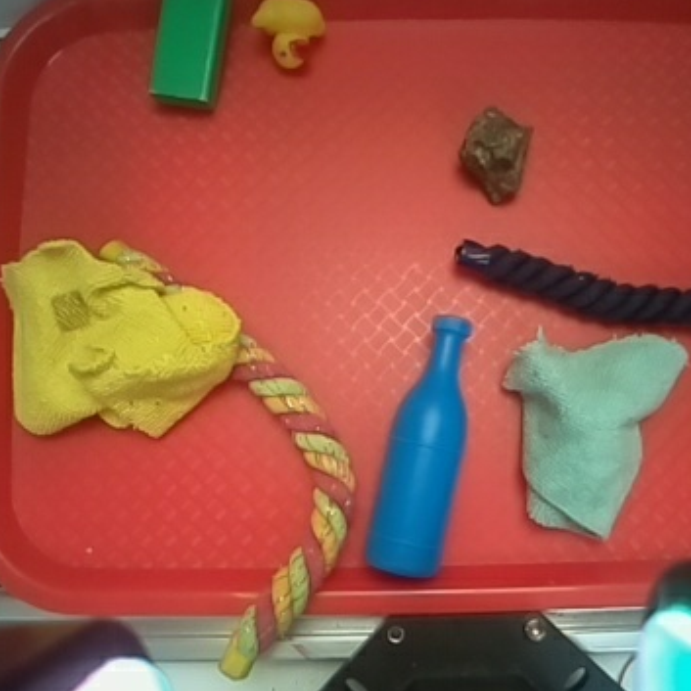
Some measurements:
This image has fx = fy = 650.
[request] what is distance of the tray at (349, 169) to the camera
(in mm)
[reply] 314 millimetres
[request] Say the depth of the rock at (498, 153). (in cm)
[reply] 30.0 centimetres
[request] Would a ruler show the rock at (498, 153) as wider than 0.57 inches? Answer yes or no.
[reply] Yes
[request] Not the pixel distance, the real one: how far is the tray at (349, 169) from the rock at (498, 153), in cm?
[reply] 7.2 centimetres
